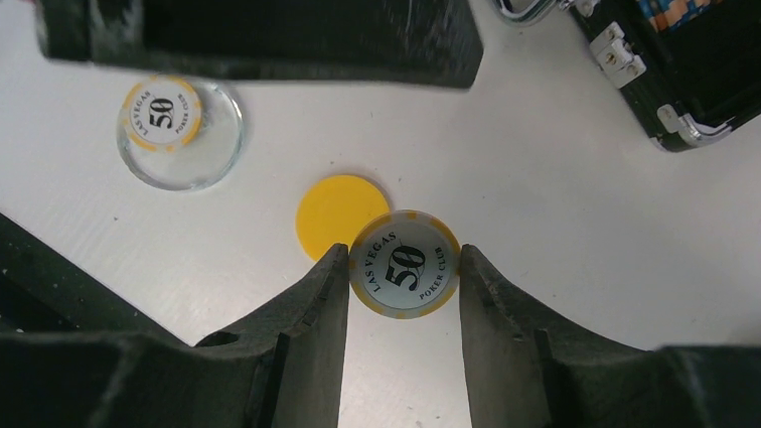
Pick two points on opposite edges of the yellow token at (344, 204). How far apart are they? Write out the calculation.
Physical size ~ 4.8 cm
Opposite edges: (300, 241), (369, 183)
Size in pixels = sqrt((369 - 300)**2 + (241 - 183)**2) = 90 px
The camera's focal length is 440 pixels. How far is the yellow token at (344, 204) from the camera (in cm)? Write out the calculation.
Distance = focal length * physical size / size in pixels = 440 * 4.8 / 90 = 23.5 cm
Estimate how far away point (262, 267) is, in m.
0.230
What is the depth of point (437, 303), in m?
0.153
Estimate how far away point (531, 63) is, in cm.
24.1
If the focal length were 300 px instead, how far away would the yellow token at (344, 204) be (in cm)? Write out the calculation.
Distance = focal length * physical size / size in pixels = 300 * 4.8 / 90 = 16.0 cm
